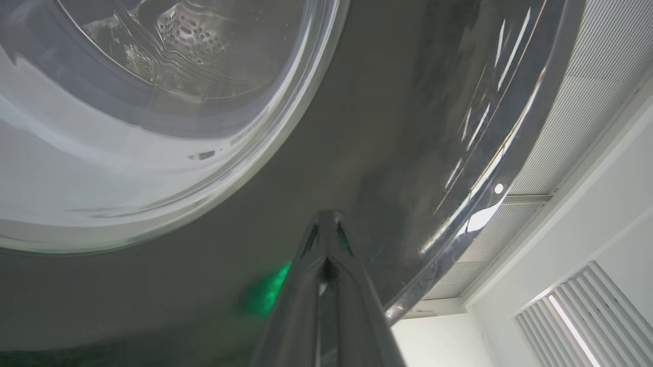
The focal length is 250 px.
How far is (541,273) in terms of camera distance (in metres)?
1.787

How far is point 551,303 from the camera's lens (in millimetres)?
1714

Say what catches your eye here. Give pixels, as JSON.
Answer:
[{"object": "bulging window", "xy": [153, 128]}, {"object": "door", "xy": [357, 128]}]

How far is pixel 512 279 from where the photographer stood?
2003 millimetres

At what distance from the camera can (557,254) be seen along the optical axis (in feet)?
5.572

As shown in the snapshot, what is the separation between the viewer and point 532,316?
181.7 cm

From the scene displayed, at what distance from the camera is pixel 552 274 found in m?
1.715
